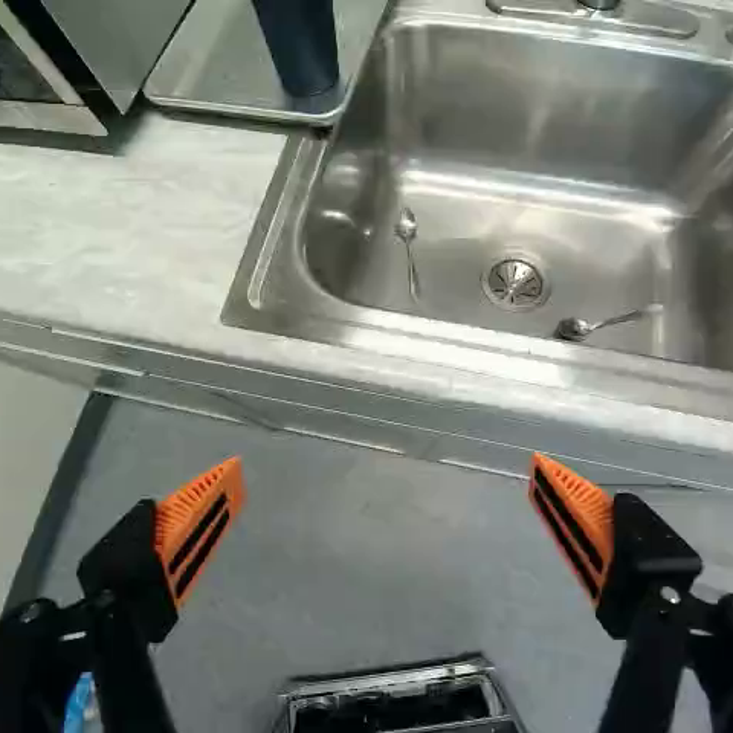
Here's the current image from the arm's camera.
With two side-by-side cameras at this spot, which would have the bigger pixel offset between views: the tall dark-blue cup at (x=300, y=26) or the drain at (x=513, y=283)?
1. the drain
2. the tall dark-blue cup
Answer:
2. the tall dark-blue cup
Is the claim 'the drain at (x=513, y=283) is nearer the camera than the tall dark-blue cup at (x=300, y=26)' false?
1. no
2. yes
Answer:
2. yes
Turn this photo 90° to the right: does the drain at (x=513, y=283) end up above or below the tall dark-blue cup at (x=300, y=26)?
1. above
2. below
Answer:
2. below
